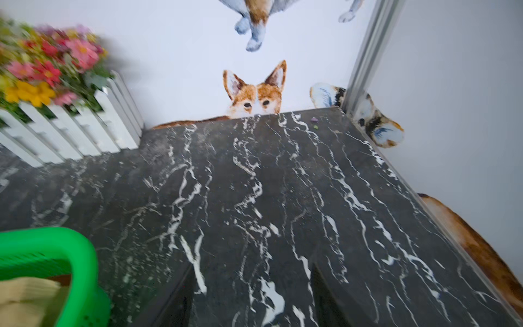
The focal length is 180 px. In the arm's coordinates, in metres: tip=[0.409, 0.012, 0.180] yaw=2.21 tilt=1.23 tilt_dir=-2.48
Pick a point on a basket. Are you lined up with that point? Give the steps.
Basket: at (46, 252)
Where the gripper would land if lowered vertically: (263, 316)
Error right in the image ≈ -0.210 m
Error up in the image ≈ 0.035 m
Image right, in the arm's axes = (cos(yaw), sin(yaw)) = (cos(2.21), sin(2.21)) = (-0.597, 0.803)
Image up, in the arm's axes = (-sin(yaw), cos(yaw)) = (-0.803, -0.597)
Move = error right × image right + error up × image up = -0.210 × (-0.597, 0.803) + 0.035 × (-0.803, -0.597) = (0.097, -0.190) m
Goal = tip + move = (0.409, 0.012) + (0.097, -0.190) = (0.506, -0.178) m
Distance to move = √(0.097² + (-0.190)²) = 0.213 m
Lined up (within 0.02 m)? 0.213 ≥ 0.02, so no
